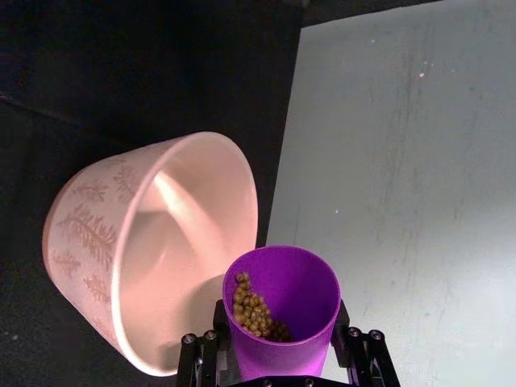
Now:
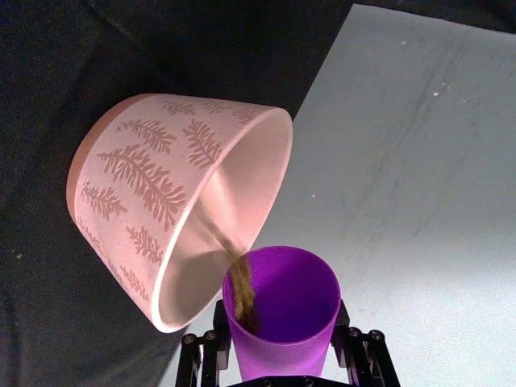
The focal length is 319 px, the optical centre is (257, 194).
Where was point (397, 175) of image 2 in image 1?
[413, 163]
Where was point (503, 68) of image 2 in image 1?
[480, 27]
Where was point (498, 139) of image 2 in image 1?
[504, 94]
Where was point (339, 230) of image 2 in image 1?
[374, 237]
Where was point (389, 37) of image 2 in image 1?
[357, 41]
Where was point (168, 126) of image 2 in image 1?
[103, 179]
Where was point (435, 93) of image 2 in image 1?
[421, 75]
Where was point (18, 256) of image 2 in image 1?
[15, 337]
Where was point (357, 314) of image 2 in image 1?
[423, 319]
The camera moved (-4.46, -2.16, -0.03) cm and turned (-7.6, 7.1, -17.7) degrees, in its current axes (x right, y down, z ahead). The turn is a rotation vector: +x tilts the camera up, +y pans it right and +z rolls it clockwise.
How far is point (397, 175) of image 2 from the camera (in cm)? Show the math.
Same point in image 1: (413, 163)
Lens distortion: small
With the camera's turn undone = (413, 163) rotated by (7.6, -7.1, 17.7) degrees = (377, 164)
Parallax in x = 377 - 397 = -20 px
Pixels from centre = 377 - 257 = 120 px
Depth = (focal length · move right - pixels from centre · move ahead) / parallax = (319 · (-4.46) - 120 · (-0.03)) / (-20) = (-1422.74 - (-3.6)) / (-20) = -1419.14 / (-20) = 71.0 cm
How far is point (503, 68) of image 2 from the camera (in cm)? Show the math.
Same point in image 1: (480, 27)
Lens distortion: small
With the camera's turn undone = (480, 27) rotated by (7.6, -7.1, 17.7) degrees = (482, 58)
Parallax in x = 482 - 503 = -21 px
Pixels from centre = 482 - 257 = 225 px
Depth = (focal length · move right - pixels from centre · move ahead) / parallax = (319 · (-4.46) - 225 · (-0.03)) / (-21) = (-1422.74 - (-6.75)) / (-21) = -1415.99 / (-21) = 67.4 cm
